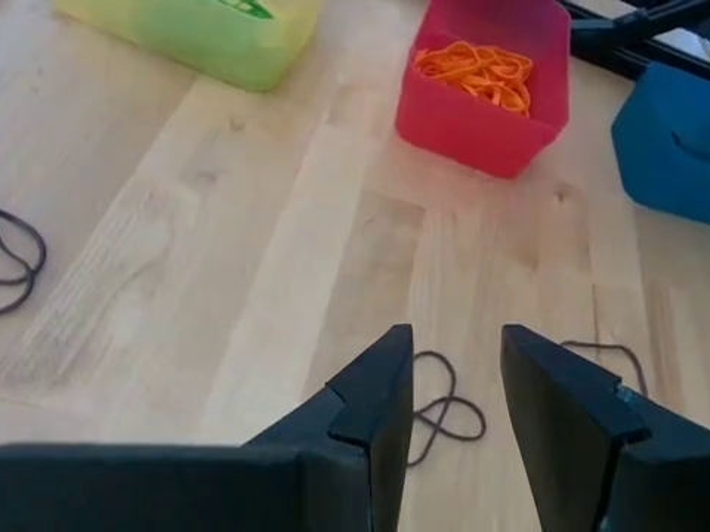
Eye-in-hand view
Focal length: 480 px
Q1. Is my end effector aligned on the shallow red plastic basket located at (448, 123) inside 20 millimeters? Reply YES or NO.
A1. NO

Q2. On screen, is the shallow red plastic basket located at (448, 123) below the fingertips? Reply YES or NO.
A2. NO

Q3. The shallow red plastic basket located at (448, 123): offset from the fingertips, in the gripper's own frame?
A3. right by 14 millimeters, up by 37 millimeters, forward by 280 millimeters

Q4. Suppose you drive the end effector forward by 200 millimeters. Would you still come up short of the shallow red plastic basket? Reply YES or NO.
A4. YES

